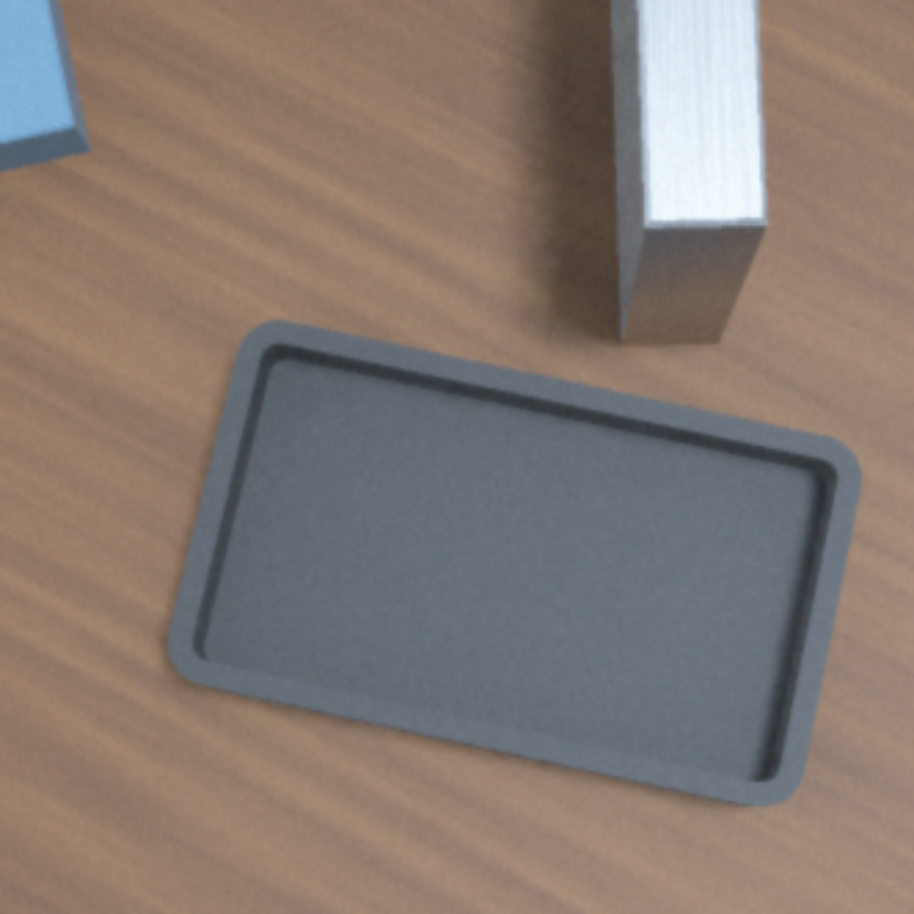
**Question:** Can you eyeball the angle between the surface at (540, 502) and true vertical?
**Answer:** 90°.

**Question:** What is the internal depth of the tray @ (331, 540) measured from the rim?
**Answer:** 1 centimetre.

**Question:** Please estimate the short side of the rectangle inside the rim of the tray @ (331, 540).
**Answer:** 5 centimetres.

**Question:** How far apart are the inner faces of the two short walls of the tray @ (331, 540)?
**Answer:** 9 centimetres.

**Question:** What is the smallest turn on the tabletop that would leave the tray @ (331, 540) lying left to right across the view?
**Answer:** 13°.

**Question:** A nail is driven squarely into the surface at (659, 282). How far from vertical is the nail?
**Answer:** 90°.

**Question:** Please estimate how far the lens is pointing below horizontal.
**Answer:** 79°.

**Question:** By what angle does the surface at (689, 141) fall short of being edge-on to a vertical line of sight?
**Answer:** 90°.

